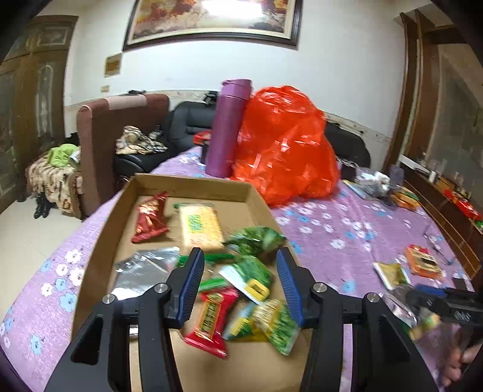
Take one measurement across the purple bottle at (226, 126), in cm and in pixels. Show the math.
Physical size ≈ 5.9 cm
Opposite edges: (212, 123), (239, 130)
Size in pixels = √((239 - 212)² + (130 - 123)²) = 28 px
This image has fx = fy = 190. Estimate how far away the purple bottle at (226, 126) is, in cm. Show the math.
Distance = focal length · physical size / size in pixels = 190 · 5.9 / 28 = 40.0 cm
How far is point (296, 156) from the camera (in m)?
0.326
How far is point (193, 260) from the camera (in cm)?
9.9
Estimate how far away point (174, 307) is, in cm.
6.6
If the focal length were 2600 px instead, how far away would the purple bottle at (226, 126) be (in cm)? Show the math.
Distance = focal length · physical size / size in pixels = 2600 · 5.9 / 28 = 547.9 cm
